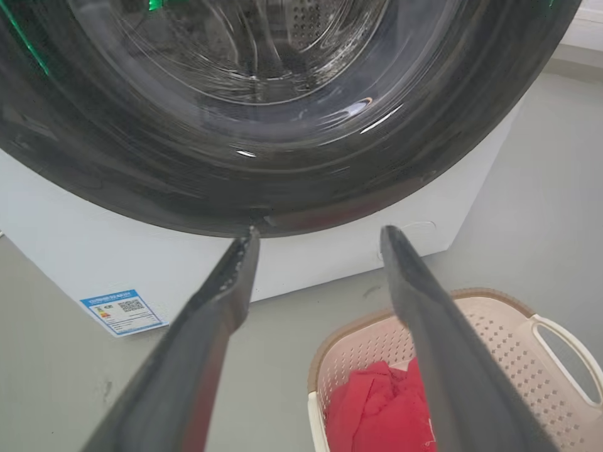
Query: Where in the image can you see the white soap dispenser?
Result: Not in frame
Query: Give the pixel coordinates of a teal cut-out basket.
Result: Teal cut-out basket not visible
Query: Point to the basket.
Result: (505, 338)
